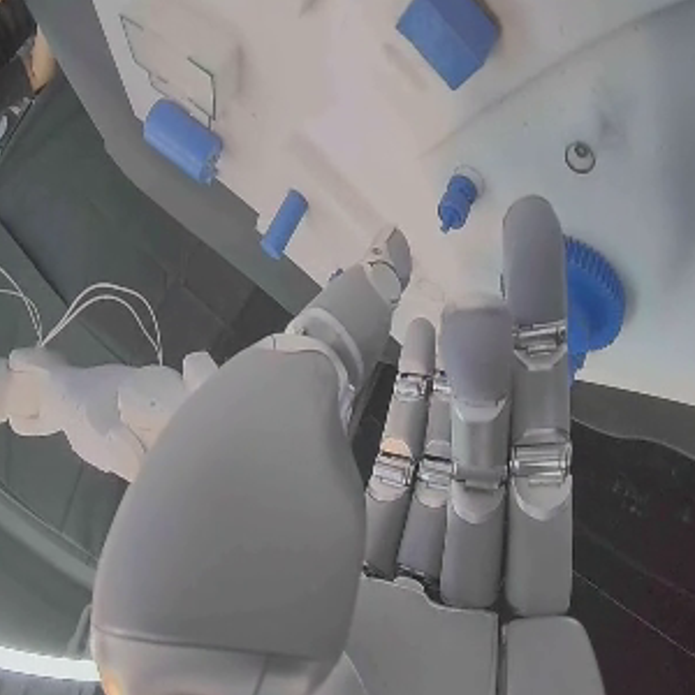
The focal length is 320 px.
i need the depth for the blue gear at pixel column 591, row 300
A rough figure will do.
Looks like 0.11 m.
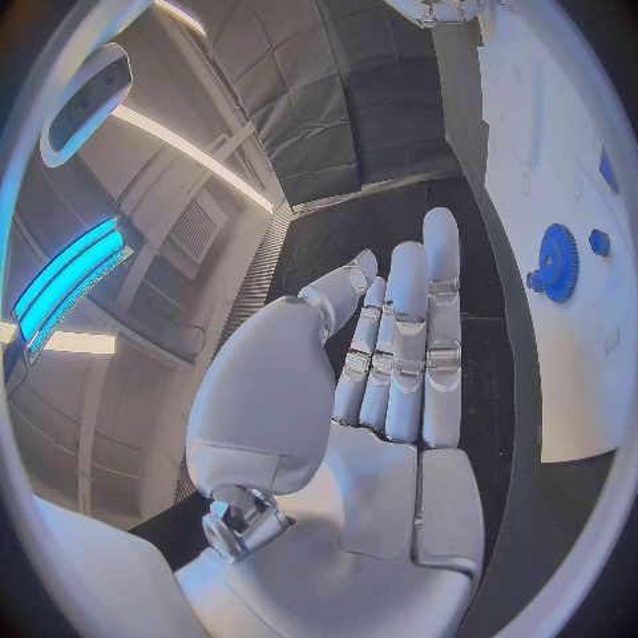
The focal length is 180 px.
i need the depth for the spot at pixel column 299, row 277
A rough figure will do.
Looks like 1.08 m.
